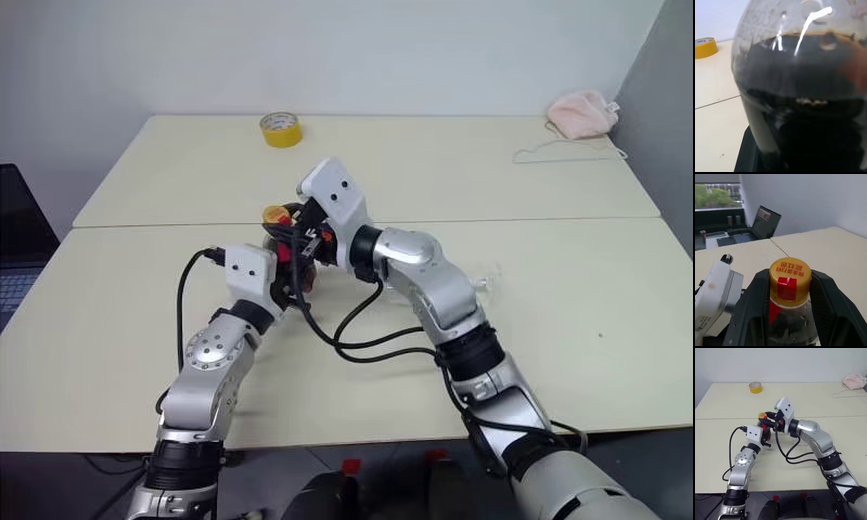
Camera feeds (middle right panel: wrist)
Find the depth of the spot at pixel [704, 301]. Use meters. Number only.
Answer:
0.089
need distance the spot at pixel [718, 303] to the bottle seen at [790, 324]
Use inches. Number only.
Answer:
2.0
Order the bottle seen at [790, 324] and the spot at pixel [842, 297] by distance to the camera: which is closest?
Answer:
spot at pixel [842, 297]
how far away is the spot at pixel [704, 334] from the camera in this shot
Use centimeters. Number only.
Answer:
10.6
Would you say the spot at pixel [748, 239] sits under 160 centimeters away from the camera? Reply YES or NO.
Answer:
YES
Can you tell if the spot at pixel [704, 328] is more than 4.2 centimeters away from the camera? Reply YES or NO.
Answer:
YES
